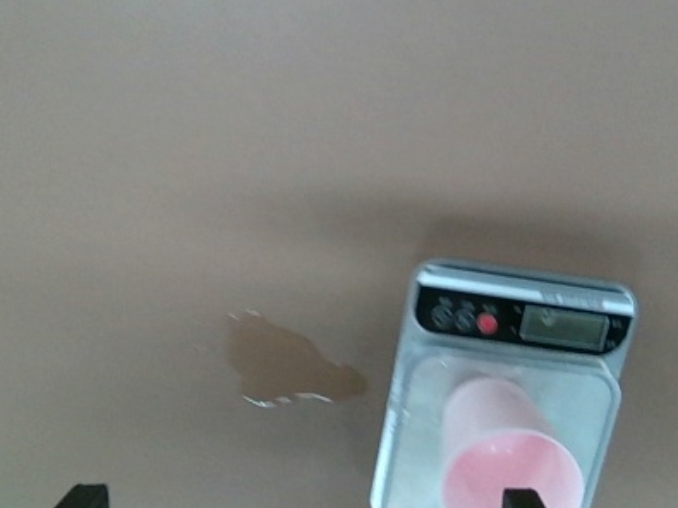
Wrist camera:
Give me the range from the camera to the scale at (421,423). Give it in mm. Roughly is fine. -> 433 millimeters
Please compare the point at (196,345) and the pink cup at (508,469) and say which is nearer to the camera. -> The pink cup at (508,469)
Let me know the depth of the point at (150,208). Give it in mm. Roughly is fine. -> 433 millimeters
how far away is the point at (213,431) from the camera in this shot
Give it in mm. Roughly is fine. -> 482 millimeters
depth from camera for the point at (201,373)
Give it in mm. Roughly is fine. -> 469 millimeters
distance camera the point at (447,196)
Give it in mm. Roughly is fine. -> 421 millimeters
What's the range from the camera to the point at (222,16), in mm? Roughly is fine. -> 394 millimeters
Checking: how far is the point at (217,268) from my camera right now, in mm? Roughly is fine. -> 444 millimeters
